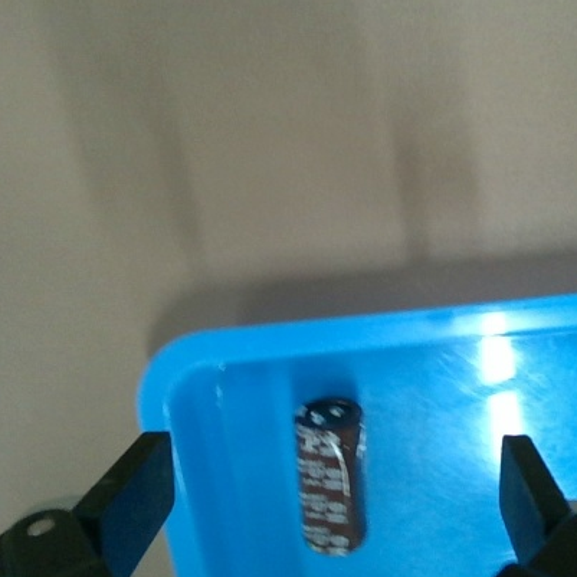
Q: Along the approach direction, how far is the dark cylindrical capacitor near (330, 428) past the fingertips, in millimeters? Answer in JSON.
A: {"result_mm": 63}
